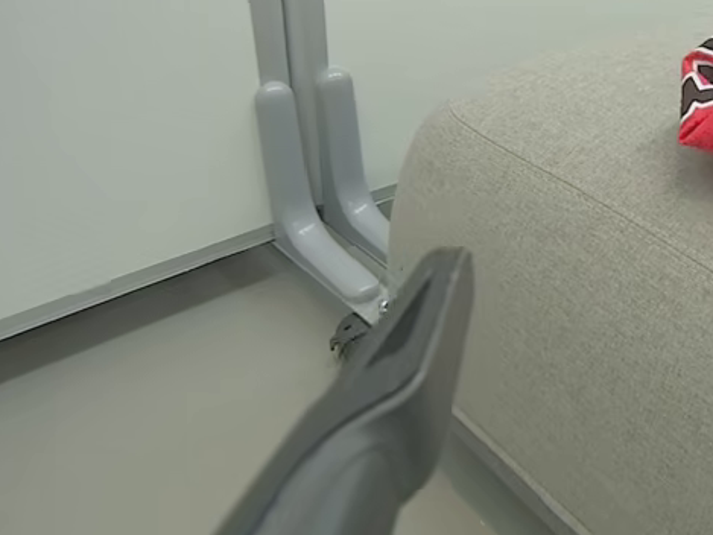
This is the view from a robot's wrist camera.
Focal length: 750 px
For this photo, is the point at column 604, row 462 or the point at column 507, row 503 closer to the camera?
the point at column 604, row 462
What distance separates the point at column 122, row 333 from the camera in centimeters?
87.6 cm
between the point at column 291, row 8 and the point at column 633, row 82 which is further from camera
the point at column 291, row 8
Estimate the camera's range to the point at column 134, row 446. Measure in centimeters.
75.5 cm
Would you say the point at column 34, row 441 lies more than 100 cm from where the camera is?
no
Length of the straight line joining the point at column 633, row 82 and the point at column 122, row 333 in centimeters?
60.3 cm
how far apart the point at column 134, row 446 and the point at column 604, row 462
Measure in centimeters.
46.6 cm
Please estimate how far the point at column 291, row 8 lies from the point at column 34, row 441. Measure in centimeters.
46.2 cm
